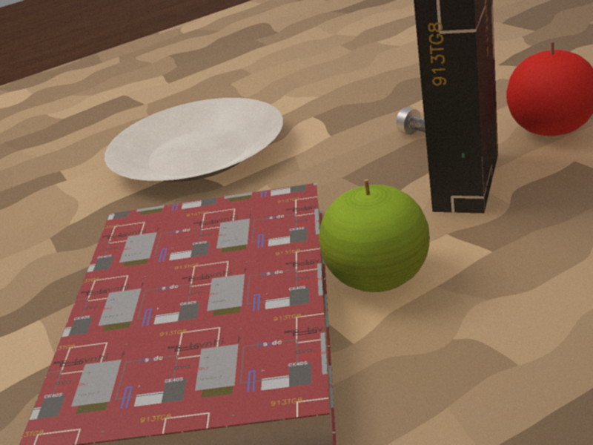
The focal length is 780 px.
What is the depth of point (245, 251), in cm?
52.5
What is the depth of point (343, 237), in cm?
47.2
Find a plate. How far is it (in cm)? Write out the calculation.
Location: (193, 139)
Edges: (106, 163), (282, 119)
Apparent span = sqrt((282 - 106)^2 + (163 - 119)^2) = 181 px
Real span ≈ 16.4 cm
Depth = focal length * real span / apparent span = 780 * 16.4 / 181 = 70.7 cm
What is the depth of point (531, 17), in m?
0.892
